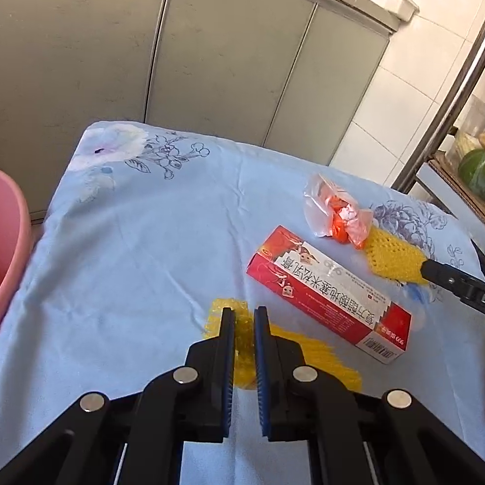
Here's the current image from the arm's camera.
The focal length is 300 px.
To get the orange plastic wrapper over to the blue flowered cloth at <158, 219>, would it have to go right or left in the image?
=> left
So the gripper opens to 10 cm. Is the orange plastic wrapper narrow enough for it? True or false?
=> true
